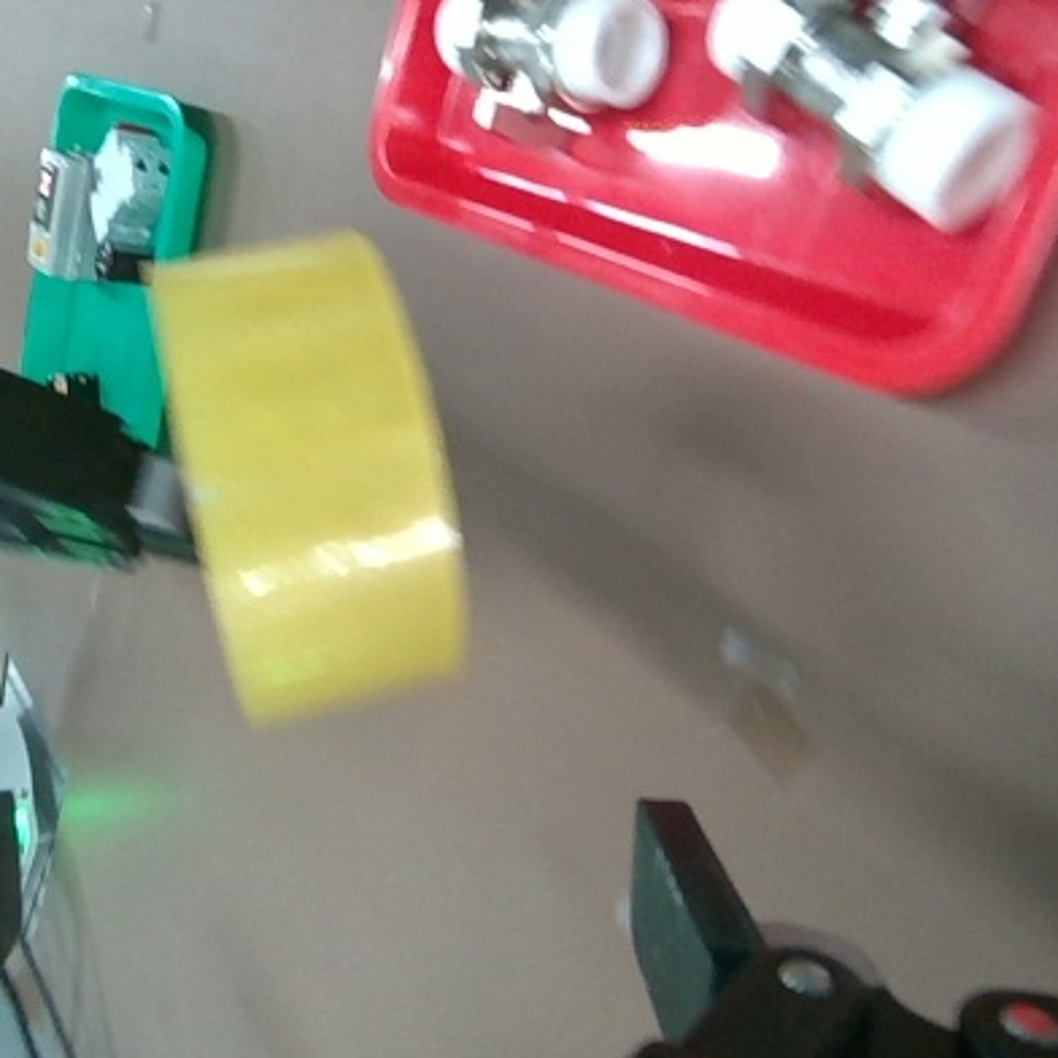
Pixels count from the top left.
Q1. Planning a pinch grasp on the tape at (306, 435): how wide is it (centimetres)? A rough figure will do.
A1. 6 centimetres

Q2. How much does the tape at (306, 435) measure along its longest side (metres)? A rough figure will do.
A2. 0.11 metres

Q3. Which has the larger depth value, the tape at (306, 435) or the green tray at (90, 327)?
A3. The green tray

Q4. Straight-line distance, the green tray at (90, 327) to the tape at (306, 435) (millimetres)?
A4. 721 millimetres

